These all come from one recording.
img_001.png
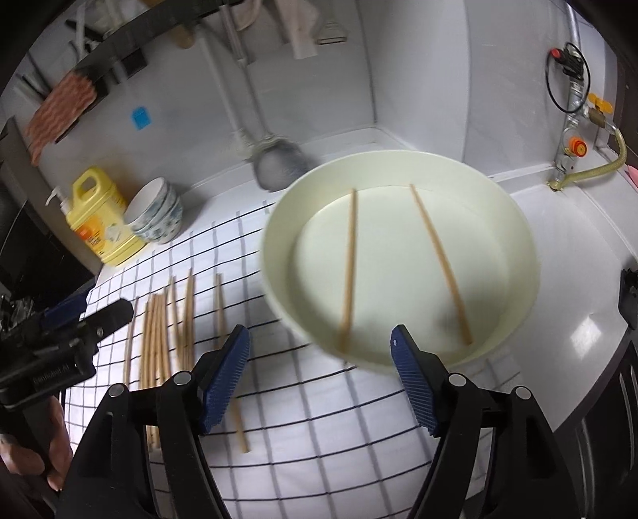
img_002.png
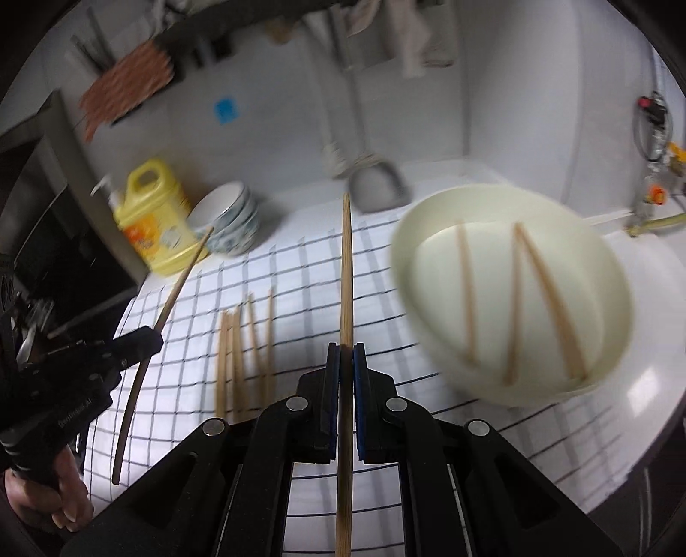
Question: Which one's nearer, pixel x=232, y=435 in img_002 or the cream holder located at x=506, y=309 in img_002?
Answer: pixel x=232, y=435 in img_002

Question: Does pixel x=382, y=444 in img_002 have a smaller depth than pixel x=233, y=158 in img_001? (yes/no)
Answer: Yes

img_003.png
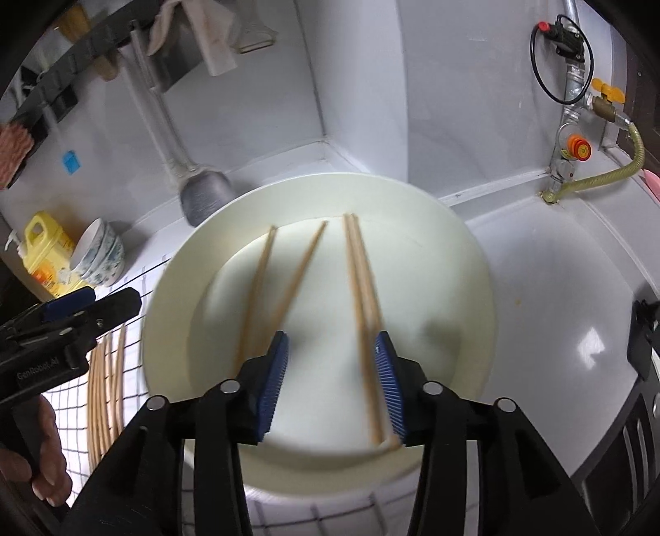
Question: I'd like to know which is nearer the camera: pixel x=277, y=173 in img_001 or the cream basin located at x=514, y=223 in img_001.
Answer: cream basin located at x=514, y=223 in img_001

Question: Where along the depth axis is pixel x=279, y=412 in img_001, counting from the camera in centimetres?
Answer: 21.2

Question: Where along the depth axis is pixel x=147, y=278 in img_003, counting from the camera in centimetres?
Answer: 31.9

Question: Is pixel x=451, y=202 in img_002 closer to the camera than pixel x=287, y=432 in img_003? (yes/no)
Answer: No

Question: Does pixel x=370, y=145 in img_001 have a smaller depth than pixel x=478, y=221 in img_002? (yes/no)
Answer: No

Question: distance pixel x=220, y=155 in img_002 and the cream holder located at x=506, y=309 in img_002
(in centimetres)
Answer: 49.7

